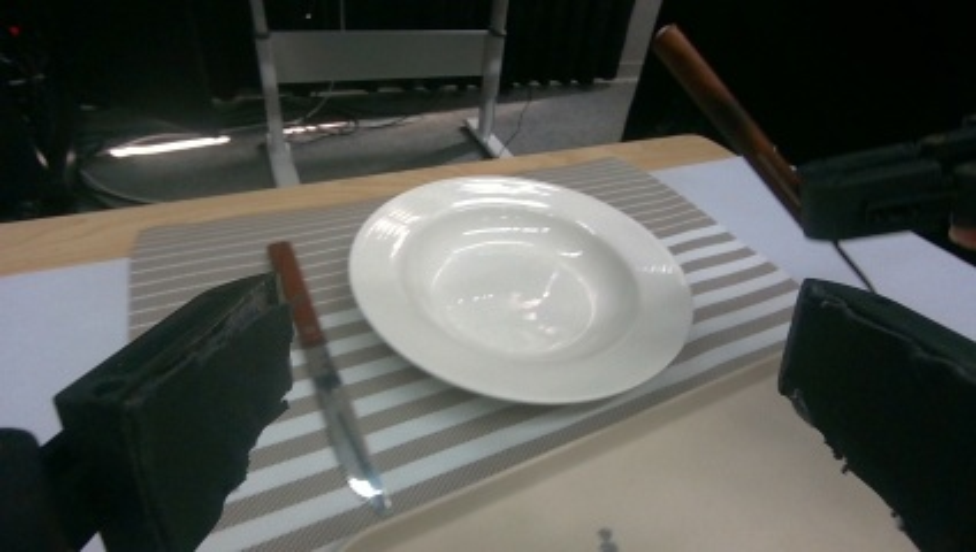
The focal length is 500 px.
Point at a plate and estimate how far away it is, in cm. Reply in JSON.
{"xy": [523, 293], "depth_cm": 33.7}
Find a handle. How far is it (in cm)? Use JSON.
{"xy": [279, 249], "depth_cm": 33.7}
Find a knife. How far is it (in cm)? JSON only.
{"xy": [344, 433], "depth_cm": 24.6}
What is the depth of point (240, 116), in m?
1.857
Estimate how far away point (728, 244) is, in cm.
42.7
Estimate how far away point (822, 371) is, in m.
0.079
